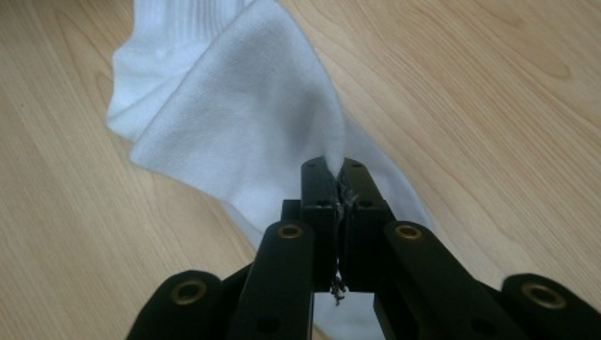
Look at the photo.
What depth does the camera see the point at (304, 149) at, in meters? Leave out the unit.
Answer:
0.126
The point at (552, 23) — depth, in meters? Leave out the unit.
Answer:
0.189
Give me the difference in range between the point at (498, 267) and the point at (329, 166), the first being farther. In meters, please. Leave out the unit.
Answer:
0.053
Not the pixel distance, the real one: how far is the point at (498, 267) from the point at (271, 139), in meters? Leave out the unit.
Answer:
0.133
